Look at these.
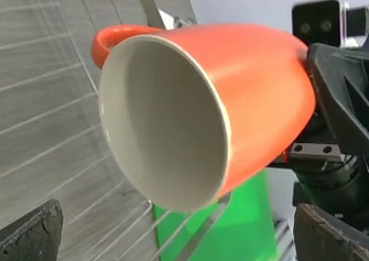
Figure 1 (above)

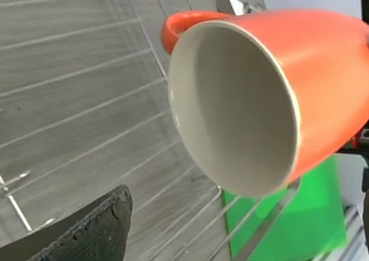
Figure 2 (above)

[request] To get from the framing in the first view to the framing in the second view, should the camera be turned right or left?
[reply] left
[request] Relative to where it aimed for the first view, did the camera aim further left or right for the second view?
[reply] left
